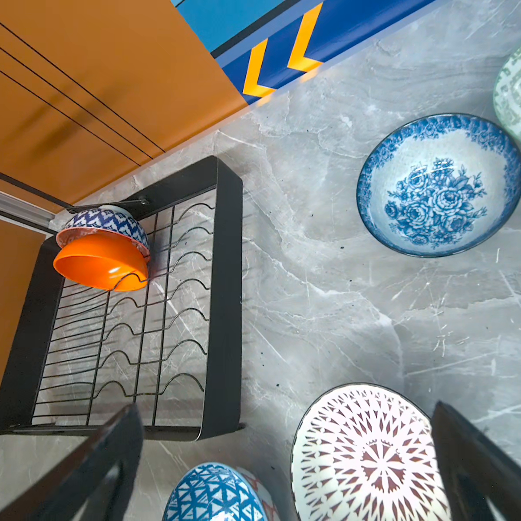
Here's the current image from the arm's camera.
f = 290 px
### how far forward must the claw go to be level with the patterned bowl seen at (219, 492)
Measure in mm.
Approximately 76 mm.

### pointing at the white-blue floral bowl seen at (441, 176): required horizontal and vertical move
Measure in mm.
I'd say 148 mm to the right and 25 mm up.

### how far ahead of the gripper tips is the white-blue floral bowl seen at (441, 176) along its axis
Measure in mm.
Looks like 209 mm.

### What's the distance between the gripper's fingertips and the orange bowl seen at (117, 261), in mm?
My estimate: 359 mm.

